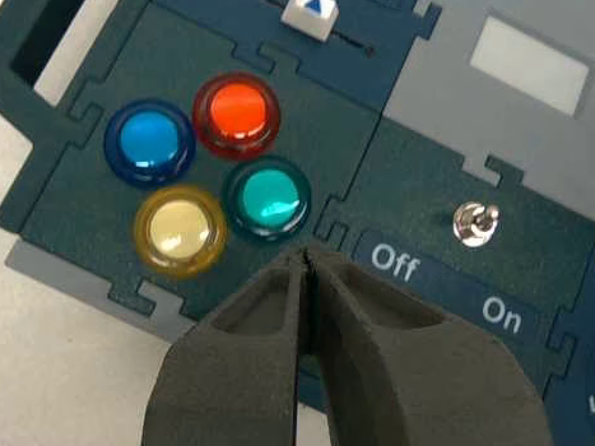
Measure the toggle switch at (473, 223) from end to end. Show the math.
Actual span: about 1.6 cm
Endpoints: (452, 220), (496, 228)
Span in pixels = sqrt((496 - 452)^2 + (228 - 220)^2) = 45 px
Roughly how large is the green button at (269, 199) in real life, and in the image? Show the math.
Actual span: about 3.1 cm
Endpoints: (229, 217), (309, 182)
Span in pixels = sqrt((309 - 229)^2 + (217 - 182)^2) = 87 px
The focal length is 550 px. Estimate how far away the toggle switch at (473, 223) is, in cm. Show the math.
Distance from the camera = focal length * actual span / span in pixels = 550 * 1.6 / 45 = 19.6 cm
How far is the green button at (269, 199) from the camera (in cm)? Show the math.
Distance from the camera = focal length * actual span / span in pixels = 550 * 3.1 / 87 = 19.6 cm
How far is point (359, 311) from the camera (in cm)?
9.6
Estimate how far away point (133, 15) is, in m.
0.206
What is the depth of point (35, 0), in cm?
20.3
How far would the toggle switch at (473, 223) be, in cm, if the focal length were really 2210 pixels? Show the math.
Distance from the camera = focal length * actual span / span in pixels = 2210 * 1.6 / 45 = 78.6 cm
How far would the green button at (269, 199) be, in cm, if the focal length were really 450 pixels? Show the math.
Distance from the camera = focal length * actual span / span in pixels = 450 * 3.1 / 87 = 16.0 cm
